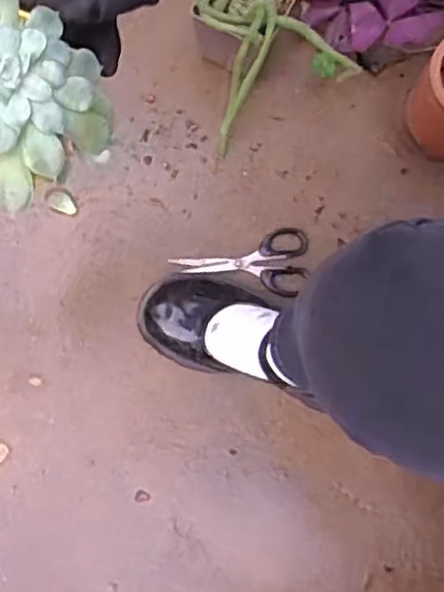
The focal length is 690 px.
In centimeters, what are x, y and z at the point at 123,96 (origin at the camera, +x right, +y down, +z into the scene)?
(-12.2, -24.4, 81.8)

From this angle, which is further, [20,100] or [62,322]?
[62,322]

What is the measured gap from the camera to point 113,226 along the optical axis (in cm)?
78.5

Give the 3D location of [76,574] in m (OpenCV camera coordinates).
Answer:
(-0.156, 0.289, 0.727)

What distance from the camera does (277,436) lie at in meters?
0.773

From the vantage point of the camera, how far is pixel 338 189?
32.53 inches

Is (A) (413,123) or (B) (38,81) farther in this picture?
(A) (413,123)

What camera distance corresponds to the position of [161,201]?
0.799 metres

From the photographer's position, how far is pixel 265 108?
82.3 cm

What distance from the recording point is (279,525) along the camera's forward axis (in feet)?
2.481

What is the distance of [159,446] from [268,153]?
36.0 centimetres

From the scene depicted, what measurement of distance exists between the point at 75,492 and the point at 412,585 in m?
0.359

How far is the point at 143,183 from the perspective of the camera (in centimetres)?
80.0

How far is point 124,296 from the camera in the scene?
0.773 metres

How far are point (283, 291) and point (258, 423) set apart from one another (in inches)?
5.84

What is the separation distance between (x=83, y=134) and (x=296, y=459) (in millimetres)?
503

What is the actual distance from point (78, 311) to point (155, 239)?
0.396 ft

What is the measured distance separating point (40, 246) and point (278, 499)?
1.246ft

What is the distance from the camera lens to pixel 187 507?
749 mm

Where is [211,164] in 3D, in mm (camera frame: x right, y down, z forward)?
(-15, -158, 813)
